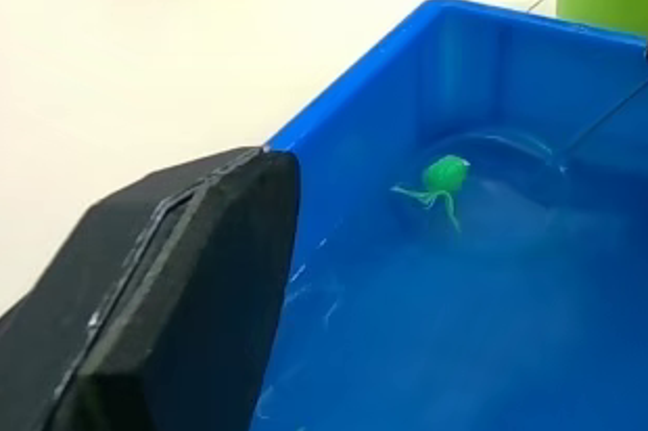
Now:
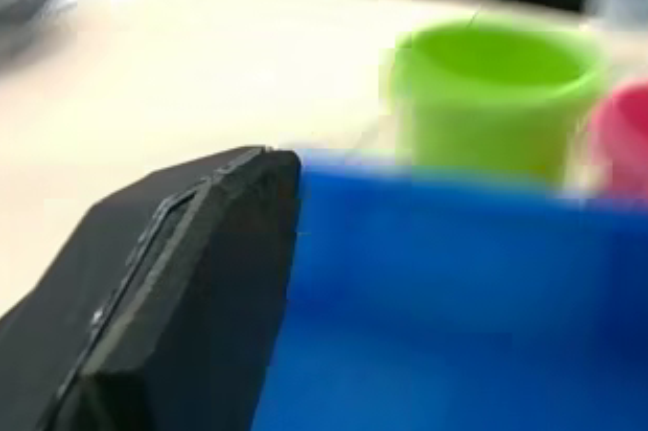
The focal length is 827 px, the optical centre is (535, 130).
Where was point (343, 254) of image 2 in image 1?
[488, 95]
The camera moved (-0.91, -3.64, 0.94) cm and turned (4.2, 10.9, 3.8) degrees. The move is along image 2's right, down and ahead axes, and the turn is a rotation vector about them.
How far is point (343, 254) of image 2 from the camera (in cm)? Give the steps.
Same point in image 1: (488, 95)
Lens distortion: small
With the camera's turn undone = (488, 95) rotated by (-4.2, -10.9, -3.8) degrees = (326, 164)
Shift in y = 164 - 254 = -90 px
Pixels from centre = 164 - 130 = 34 px
Depth = (focal length * move down - pixels from centre * move ahead) / shift = (827 * (-3.64) - 34 * 0.94) / (-90) = (-3010.28 - 31.96) / (-90) = -3042.24 / (-90) = 33.8 cm
